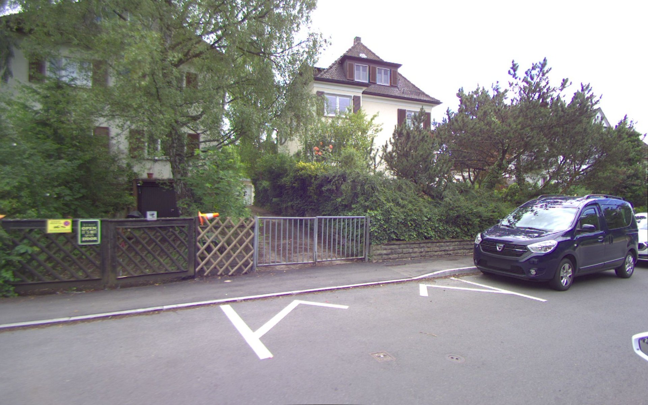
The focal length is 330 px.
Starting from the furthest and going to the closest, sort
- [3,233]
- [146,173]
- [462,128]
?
[146,173]
[462,128]
[3,233]

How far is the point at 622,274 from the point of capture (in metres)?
7.63

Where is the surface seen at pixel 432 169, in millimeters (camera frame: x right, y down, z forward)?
(3122, -1007, 9814)

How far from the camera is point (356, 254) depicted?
26.8ft

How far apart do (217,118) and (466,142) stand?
853 cm

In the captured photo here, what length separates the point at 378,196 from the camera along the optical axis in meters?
8.58

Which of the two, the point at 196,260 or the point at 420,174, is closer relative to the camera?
the point at 196,260

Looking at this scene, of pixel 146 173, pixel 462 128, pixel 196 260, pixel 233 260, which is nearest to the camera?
pixel 196 260

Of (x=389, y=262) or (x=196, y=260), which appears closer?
(x=196, y=260)

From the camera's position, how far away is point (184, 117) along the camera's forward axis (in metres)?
10.2

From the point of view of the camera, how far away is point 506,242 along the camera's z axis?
6.48m

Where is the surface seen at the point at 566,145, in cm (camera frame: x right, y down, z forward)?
(939, -224, 1297)

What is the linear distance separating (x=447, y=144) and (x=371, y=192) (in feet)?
14.3

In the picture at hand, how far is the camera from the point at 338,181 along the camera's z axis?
33.7 feet

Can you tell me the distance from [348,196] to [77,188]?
300 inches

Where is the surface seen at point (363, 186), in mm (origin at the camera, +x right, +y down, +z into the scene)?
(992, -459, 8803)

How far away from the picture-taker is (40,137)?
751cm

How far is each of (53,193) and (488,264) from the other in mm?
8563

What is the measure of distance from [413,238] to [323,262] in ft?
8.59

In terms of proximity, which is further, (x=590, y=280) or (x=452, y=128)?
(x=452, y=128)

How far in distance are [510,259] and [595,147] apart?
1067cm

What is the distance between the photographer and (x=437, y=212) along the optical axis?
9349 millimetres

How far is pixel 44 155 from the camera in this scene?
275 inches
